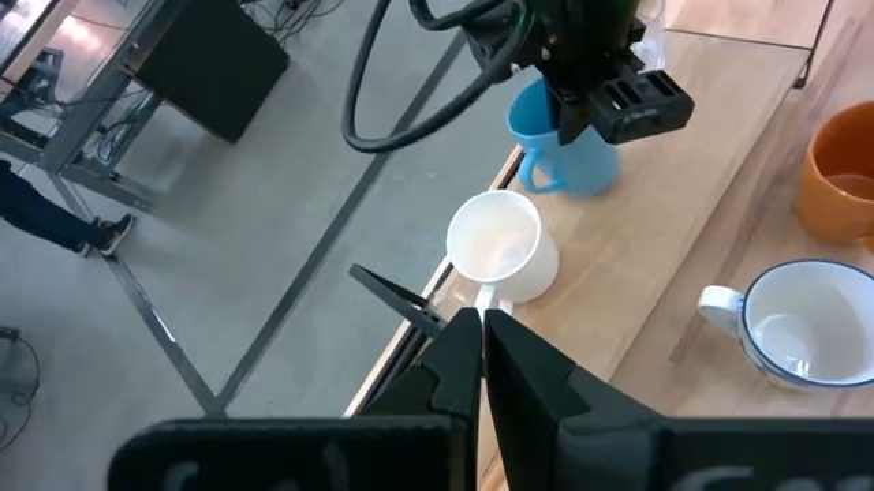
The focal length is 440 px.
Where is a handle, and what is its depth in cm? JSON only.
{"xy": [720, 300], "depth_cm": 32.1}
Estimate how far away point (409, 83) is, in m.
2.01
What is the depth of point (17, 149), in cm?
223.6
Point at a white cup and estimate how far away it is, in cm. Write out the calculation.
Position in the image: (501, 251)
Edge pixels: (472, 197), (529, 300)
Size in pixels = √((529 − 472)² + (300 − 197)²) = 118 px
True size ≈ 11.0 cm
Distance from the camera = focal length × true size ÷ size in pixels = 440 × 11.0 ÷ 118 = 41.0 cm
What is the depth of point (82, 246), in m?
2.69
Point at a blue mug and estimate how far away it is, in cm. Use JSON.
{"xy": [578, 164], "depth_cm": 39.7}
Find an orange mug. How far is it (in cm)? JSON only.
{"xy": [836, 192], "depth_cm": 31.8}
